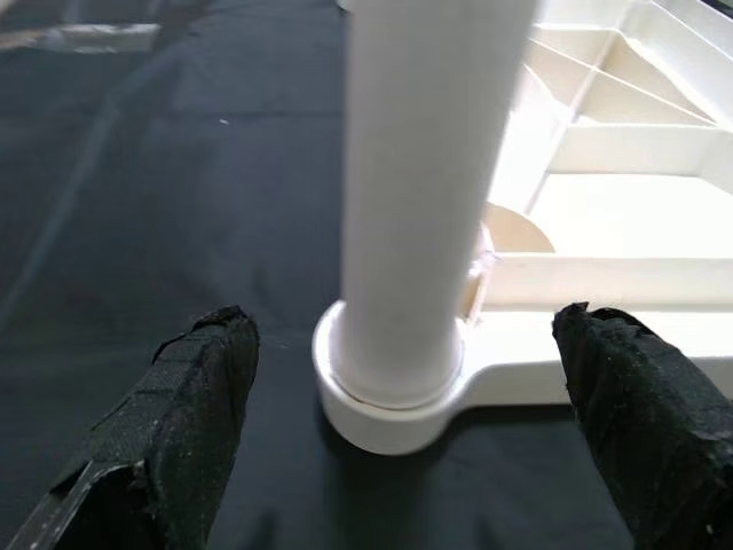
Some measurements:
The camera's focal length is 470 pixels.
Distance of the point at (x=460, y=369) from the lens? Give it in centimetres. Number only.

17.1

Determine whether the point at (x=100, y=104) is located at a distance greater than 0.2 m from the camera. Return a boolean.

True

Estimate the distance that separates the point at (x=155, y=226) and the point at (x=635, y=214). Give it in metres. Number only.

0.274

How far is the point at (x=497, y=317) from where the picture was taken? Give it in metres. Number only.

0.211

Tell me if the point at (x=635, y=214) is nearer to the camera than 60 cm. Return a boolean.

True

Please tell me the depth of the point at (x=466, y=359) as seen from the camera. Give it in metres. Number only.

0.173

